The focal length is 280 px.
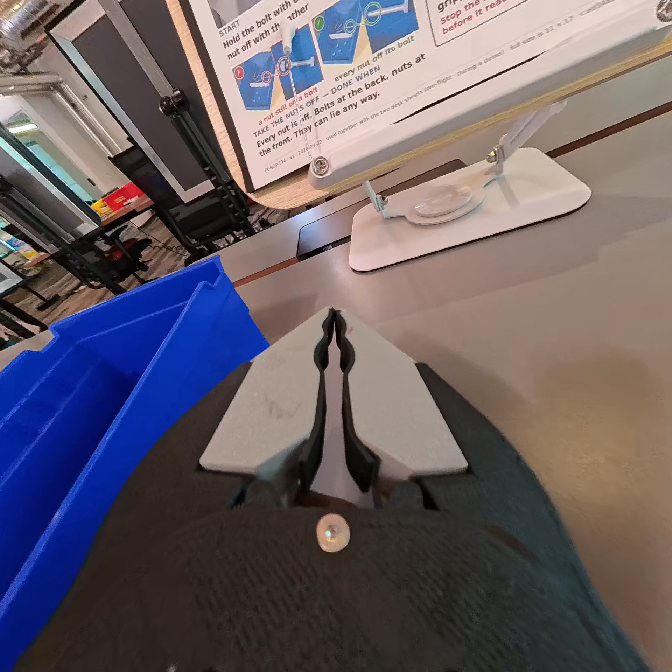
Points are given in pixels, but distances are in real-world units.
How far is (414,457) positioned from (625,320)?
0.18m

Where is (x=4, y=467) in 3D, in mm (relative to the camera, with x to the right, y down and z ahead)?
(-264, 104, 224)

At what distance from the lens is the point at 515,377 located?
0.557ft

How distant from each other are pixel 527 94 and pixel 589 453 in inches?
7.84

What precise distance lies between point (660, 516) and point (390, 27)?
0.29 metres

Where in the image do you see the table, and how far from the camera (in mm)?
(473,327), 206 mm

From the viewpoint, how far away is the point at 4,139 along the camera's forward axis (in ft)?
1.85

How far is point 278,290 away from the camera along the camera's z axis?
1.184 feet

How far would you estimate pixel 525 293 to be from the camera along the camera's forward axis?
206mm

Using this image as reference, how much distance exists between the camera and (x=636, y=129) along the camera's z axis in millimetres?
284

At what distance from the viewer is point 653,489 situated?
11.7 centimetres

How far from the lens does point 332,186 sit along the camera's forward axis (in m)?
0.21

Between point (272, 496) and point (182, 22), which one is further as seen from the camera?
point (182, 22)

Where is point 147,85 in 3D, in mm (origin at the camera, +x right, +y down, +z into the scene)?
(-346, -459, 518)

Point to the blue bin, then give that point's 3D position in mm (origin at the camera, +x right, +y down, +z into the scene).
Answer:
[109, 382], at (-246, 50, 306)

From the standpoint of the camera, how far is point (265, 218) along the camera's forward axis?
310.8cm

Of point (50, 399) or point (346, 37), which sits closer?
point (346, 37)

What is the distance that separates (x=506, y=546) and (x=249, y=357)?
0.21m

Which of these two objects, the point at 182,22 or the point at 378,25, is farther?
the point at 182,22
